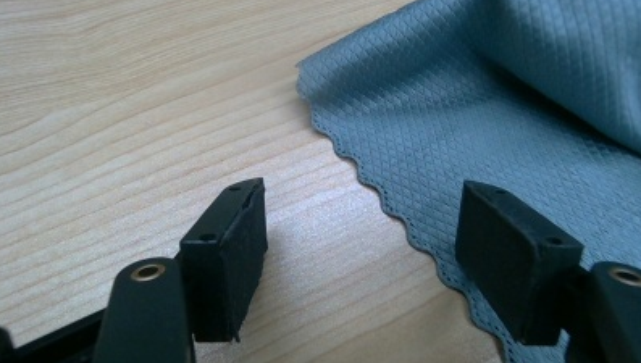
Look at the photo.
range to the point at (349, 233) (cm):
11.0
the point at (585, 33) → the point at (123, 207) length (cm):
16.0
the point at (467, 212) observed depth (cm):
8.6
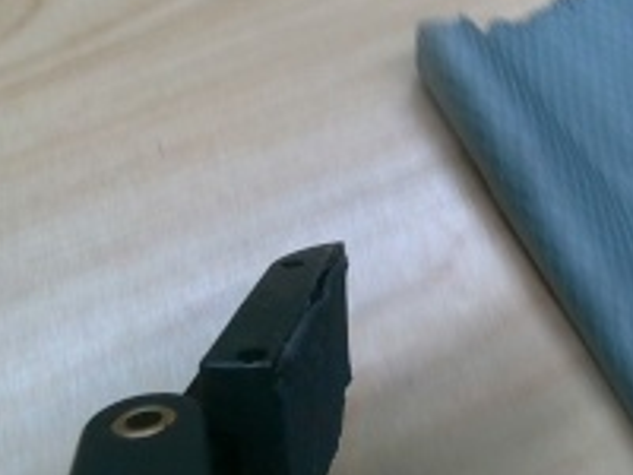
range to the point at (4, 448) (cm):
12.0
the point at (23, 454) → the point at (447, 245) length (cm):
8.1
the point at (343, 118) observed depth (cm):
14.6
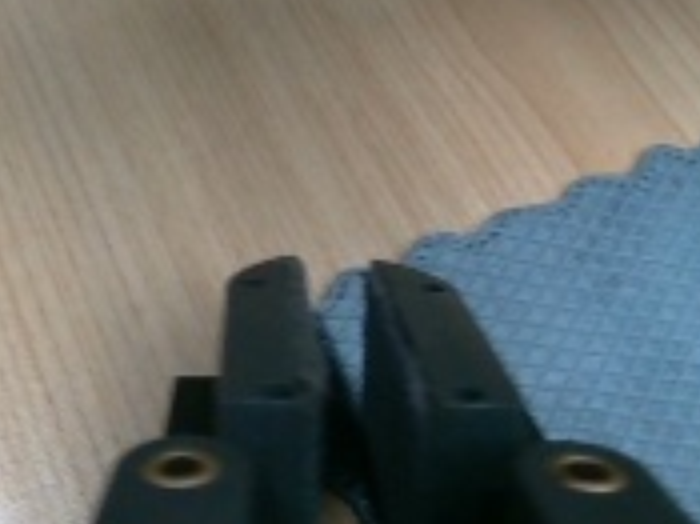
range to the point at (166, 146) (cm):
12.8
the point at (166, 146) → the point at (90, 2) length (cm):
3.0
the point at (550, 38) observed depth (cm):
15.0
